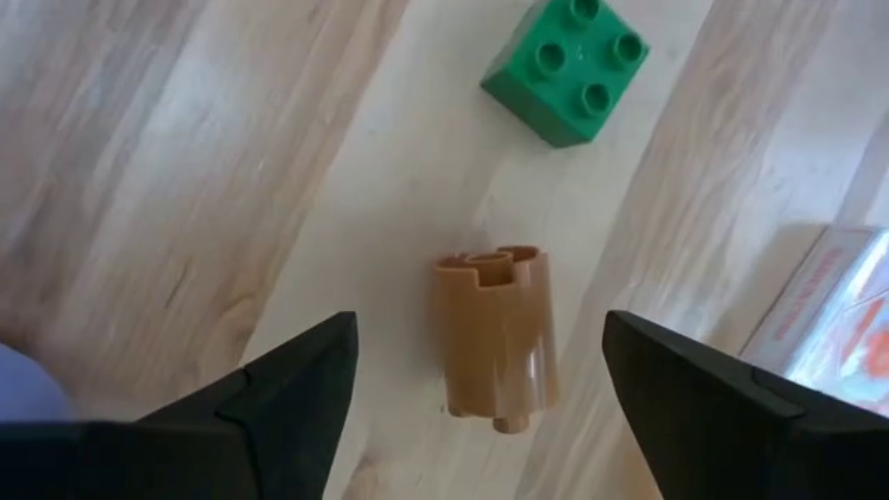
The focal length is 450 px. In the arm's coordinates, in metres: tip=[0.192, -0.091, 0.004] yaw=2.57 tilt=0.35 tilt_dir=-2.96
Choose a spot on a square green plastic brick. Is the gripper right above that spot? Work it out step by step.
Square green plastic brick: pixel (568, 67)
Going straight down, the gripper lands at: (488, 332)
Offset right in the picture ≈ 0.020 m
Offset up in the picture ≈ 0.064 m
Picture right, in the arm's axes = (cos(yaw), sin(yaw)) = (cos(2.57), sin(2.57)) = (-0.841, 0.541)
Picture up, in the arm's axes = (-sin(yaw), cos(yaw)) = (-0.541, -0.841)
Move = offset right × picture right + offset up × picture up = 0.020 × (-0.841, 0.541) + 0.064 × (-0.541, -0.841) = (-0.051, -0.043) m
Target = tip + move = (0.192, -0.091) + (-0.051, -0.043) = (0.141, -0.134) m
Distance to move = √((-0.051)² + (-0.043)²) = 0.067 m
Lined up (within 0.02 m)? 0.067 ≥ 0.02, so no
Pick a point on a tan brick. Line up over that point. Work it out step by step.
Tan brick: pixel (496, 334)
Going straight down, the gripper lands at: (488, 332)
Offset right in the picture ≈ -0.001 m
Offset up in the picture ≈ 0.001 m
Picture right, in the arm's axes = (cos(yaw), sin(yaw)) = (cos(2.57), sin(2.57)) = (-0.841, 0.541)
Picture up, in the arm's axes = (-sin(yaw), cos(yaw)) = (-0.541, -0.841)
Move = offset right × picture right + offset up × picture up = -0.001 × (-0.841, 0.541) + 0.001 × (-0.541, -0.841) = (0.000, -0.001) m
Target = tip + move = (0.192, -0.091) + (0.000, -0.001) = (0.192, -0.092) m
Distance to move = √(0.000² + (-0.001)²) = 0.001 m
Lined up before moving (within 0.02 m)? 0.001 < 0.02, so yes
